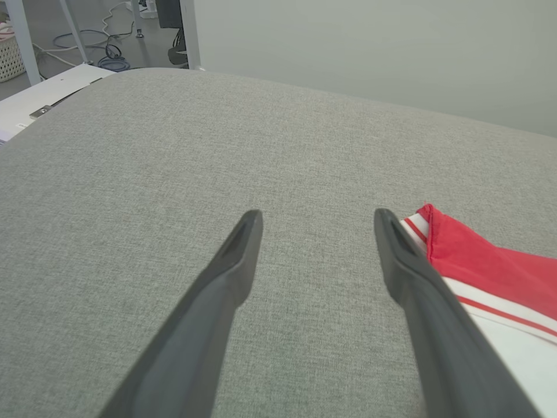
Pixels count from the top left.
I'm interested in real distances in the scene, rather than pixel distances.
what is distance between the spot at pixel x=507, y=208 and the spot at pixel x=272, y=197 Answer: ~0.223 m
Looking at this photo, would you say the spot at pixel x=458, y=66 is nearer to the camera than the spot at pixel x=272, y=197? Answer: no
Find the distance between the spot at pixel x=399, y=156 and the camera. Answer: ~0.288 m
